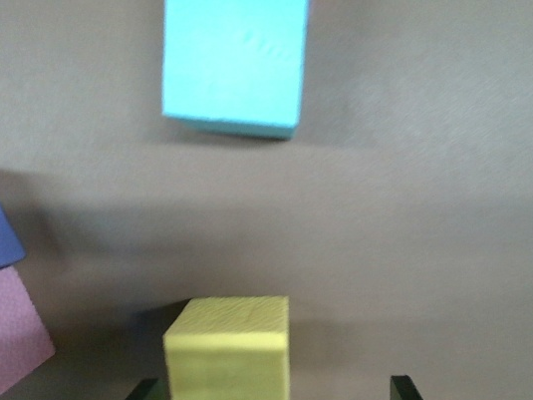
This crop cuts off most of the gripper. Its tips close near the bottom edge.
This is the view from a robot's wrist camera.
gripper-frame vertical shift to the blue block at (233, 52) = up by 138 millimetres
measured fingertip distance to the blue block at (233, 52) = 140 millimetres
